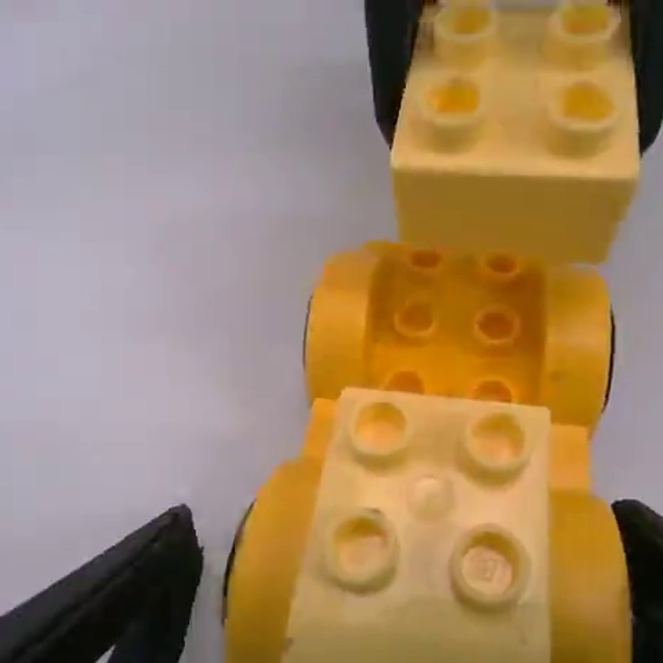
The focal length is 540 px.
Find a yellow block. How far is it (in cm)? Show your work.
Position in the image: (517, 158)
Opposite edges: (396, 127), (636, 135)
Apparent size = √((636 − 396)² + (135 − 127)²) = 240 px
True size ≈ 3.2 cm
Distance = focal length × true size ÷ apparent size = 540 × 3.2 ÷ 240 = 7.2 cm
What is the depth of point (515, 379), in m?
0.101
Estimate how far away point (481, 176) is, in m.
0.071
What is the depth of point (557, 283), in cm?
10.3
